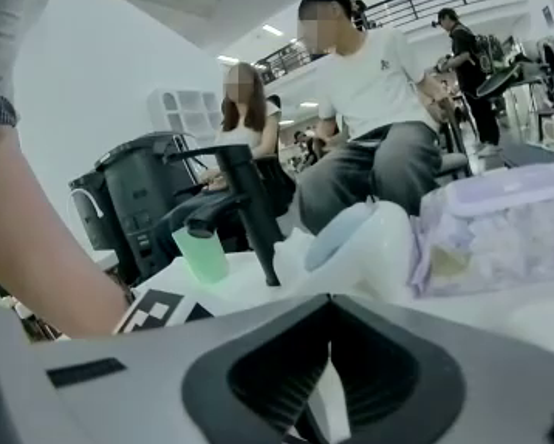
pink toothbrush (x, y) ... not in the image
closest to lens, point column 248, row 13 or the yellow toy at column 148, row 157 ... no yellow toy in view
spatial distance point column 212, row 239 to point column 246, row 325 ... 1 foot
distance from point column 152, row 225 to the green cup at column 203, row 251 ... 4 feet
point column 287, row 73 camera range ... 19 feet
